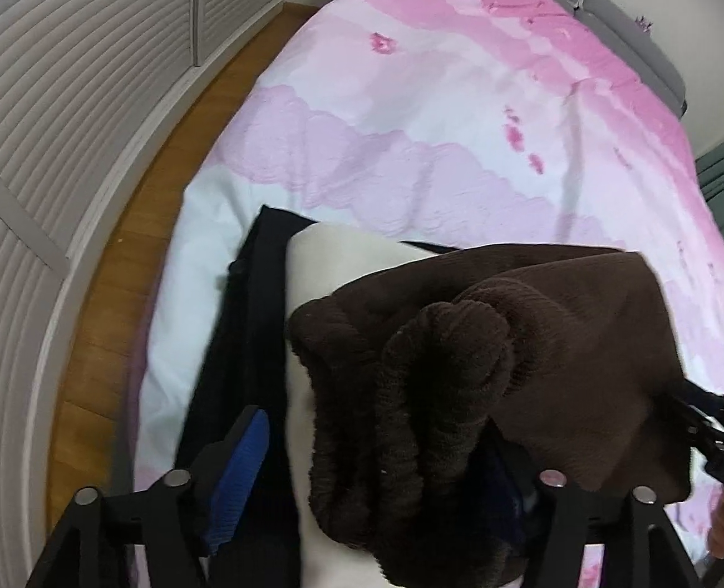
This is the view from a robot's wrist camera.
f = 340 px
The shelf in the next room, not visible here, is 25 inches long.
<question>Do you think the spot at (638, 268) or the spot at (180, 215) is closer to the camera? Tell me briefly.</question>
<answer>The spot at (638, 268) is the nearer one.</answer>
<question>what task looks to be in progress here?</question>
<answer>Probably folding or sorting clothes on a bed.</answer>
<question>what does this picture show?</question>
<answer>A gripper's view of a bunched-up brown fabric item lying on top of cream and black cloth on a patterned bed.</answer>
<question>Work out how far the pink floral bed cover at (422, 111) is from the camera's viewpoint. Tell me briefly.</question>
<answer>The camera is 385mm from the pink floral bed cover at (422, 111).</answer>
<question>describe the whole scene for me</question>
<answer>A wrist or gripper camera looks down at a bed with a pink, white and lilac patterned cover. Brown, cream and black fabric items are piled on it, with black gripper parts at the bottom and another dark mechanical part at the right edge. A strip of wood floor and grey louvered panels run along the left side.</answer>
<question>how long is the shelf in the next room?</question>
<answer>25 inches</answer>
